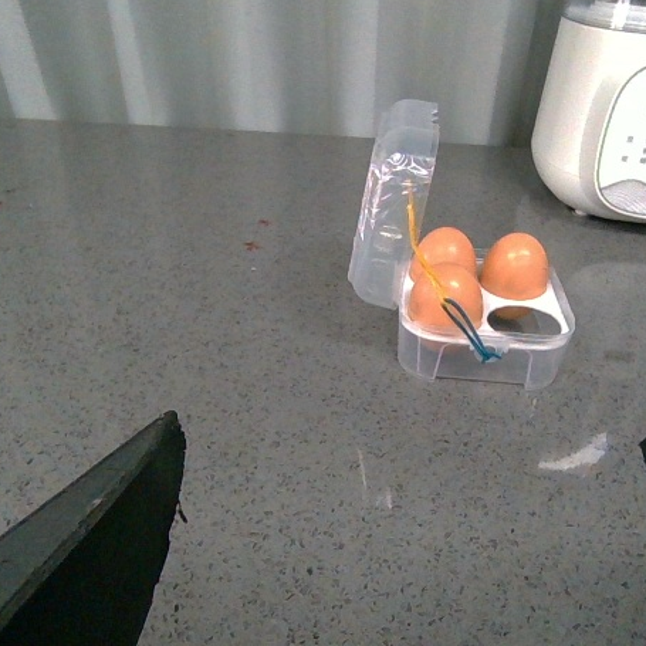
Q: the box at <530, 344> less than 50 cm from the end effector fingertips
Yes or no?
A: yes
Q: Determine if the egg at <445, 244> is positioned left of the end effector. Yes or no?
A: no
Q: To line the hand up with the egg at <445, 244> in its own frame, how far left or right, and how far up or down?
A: 4.0 cm right; 6.6 cm down
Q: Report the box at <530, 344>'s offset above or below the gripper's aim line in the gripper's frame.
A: 9.6 cm down
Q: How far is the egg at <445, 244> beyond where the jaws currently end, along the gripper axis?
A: 23.9 cm
